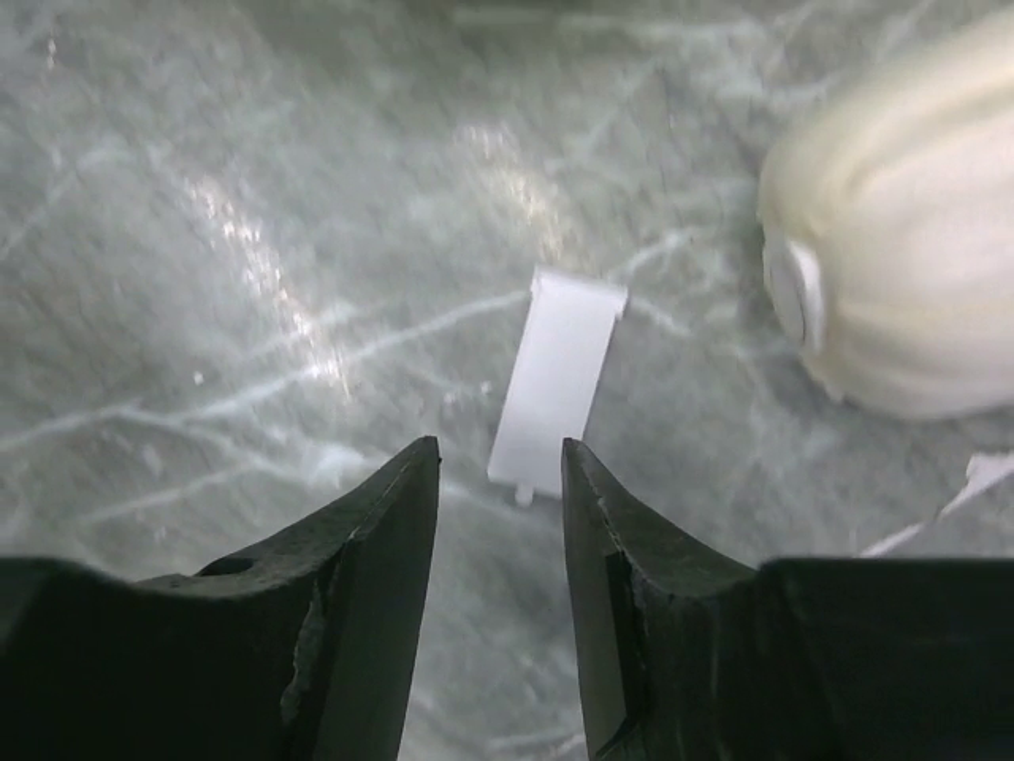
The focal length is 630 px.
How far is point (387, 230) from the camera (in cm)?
17.7
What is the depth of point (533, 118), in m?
0.172
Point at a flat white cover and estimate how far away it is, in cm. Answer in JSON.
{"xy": [558, 373], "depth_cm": 17.8}
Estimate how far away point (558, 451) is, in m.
0.181
